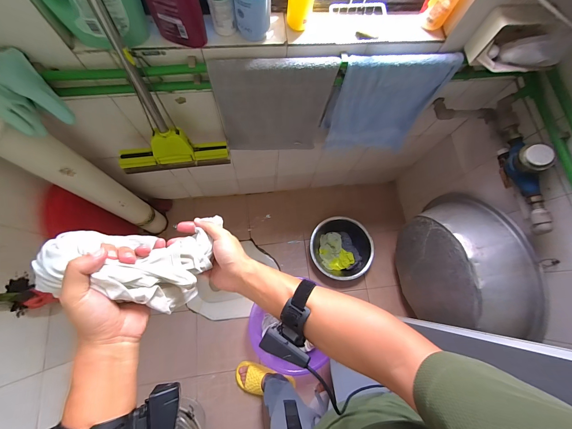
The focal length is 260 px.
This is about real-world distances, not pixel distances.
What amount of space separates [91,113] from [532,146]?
1241 millimetres

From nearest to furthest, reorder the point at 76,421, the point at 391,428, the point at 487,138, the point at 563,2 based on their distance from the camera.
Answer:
1. the point at 76,421
2. the point at 391,428
3. the point at 563,2
4. the point at 487,138

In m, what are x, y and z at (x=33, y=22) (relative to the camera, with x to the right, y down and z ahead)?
(-0.482, -0.366, 0.488)

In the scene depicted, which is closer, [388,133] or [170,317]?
[388,133]

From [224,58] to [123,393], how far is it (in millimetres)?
651

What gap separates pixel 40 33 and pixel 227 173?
0.75 metres

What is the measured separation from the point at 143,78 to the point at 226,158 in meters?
0.32

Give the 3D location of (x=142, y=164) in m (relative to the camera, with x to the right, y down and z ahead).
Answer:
(-0.449, -0.157, 0.797)

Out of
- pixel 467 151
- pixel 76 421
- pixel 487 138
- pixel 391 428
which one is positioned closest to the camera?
pixel 76 421

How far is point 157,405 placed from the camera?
0.28m

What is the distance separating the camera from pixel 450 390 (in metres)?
0.24

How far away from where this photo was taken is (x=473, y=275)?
840 millimetres

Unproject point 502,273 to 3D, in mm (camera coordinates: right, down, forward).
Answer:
(701, 192, 829)

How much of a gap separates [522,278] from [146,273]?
1050 mm

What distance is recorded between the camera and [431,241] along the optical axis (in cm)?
101.3

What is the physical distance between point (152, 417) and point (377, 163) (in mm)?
1340

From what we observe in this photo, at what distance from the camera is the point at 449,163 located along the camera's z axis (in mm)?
1099

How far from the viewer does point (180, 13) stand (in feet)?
1.63

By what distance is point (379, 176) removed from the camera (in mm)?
1476

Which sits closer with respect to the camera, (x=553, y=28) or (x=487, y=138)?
(x=553, y=28)

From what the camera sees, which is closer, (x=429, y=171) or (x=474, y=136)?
(x=474, y=136)

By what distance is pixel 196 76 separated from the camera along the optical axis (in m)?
0.64

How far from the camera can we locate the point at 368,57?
627 millimetres
